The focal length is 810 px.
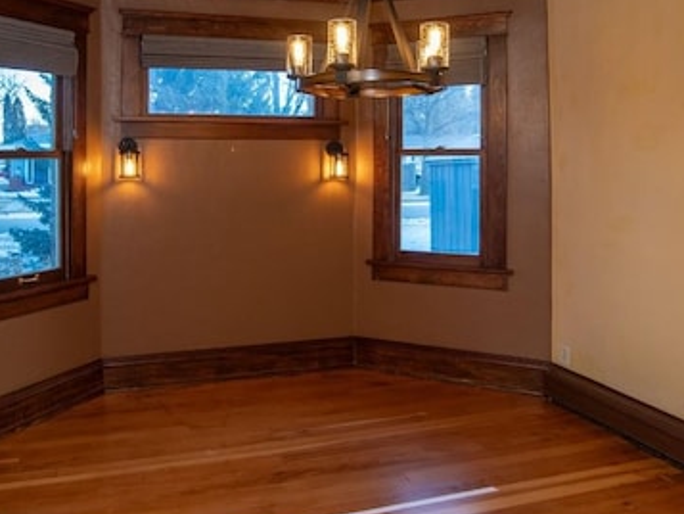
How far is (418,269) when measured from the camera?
5552mm

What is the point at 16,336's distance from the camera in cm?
463

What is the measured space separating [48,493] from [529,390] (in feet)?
9.56

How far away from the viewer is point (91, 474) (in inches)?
156

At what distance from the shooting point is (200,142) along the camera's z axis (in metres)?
5.42

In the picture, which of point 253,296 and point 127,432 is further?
point 253,296

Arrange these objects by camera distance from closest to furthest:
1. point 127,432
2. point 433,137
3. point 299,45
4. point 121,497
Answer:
point 299,45 < point 121,497 < point 127,432 < point 433,137

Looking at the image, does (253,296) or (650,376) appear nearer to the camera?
(650,376)

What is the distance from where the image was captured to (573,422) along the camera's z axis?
15.2 ft

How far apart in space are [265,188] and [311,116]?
23.6 inches

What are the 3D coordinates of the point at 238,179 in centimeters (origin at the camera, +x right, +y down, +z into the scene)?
(-70, -53, 553)

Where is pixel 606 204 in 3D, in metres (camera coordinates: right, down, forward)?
(1.50, -0.30, 4.53)

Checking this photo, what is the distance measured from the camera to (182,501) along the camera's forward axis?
12.0ft

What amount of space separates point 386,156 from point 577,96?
142cm

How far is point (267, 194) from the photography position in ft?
18.4

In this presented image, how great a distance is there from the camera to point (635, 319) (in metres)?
4.34

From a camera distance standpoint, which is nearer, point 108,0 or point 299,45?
point 299,45

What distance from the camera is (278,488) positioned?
12.4 feet

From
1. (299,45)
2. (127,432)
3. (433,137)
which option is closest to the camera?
(299,45)

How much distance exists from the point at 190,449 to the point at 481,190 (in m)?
2.43

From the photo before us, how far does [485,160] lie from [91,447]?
2.91 m

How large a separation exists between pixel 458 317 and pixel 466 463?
1540 mm

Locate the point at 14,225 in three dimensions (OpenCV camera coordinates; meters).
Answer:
(-1.85, -0.18, 4.68)
